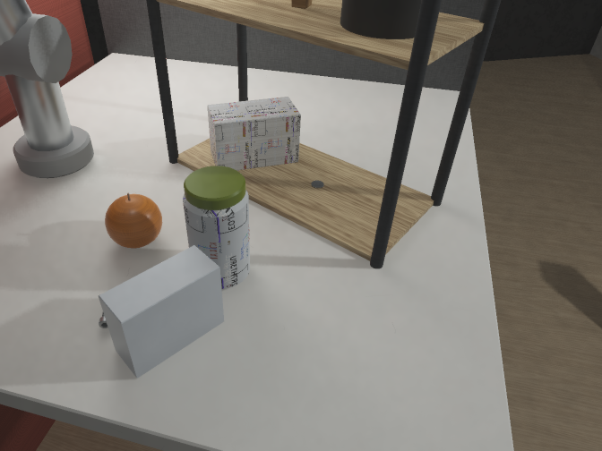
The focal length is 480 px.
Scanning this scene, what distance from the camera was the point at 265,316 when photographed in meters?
0.52

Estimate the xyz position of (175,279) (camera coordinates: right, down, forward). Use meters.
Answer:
(-0.117, 0.050, 0.437)

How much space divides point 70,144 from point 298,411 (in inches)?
20.98

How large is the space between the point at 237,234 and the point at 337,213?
19.4 cm

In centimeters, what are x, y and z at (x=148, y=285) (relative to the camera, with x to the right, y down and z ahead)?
(-14.0, 5.5, 43.0)

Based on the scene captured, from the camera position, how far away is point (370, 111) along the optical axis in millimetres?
917

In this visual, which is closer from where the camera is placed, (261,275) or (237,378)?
(237,378)

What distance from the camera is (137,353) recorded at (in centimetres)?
42.9

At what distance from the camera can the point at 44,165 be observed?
0.68 m

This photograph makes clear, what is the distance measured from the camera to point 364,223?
637mm

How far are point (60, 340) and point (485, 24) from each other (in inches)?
22.16

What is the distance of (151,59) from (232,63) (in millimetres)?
193

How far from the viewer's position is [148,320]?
41.7 cm

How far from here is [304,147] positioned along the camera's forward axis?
2.578 feet

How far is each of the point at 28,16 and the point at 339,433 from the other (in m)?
0.61

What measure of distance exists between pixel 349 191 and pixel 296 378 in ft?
1.03

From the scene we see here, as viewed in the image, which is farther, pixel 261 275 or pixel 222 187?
pixel 261 275

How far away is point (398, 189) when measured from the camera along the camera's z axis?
51.1 cm

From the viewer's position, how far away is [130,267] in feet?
1.84

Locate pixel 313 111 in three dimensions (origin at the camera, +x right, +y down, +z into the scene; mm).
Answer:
(24, -216, 908)
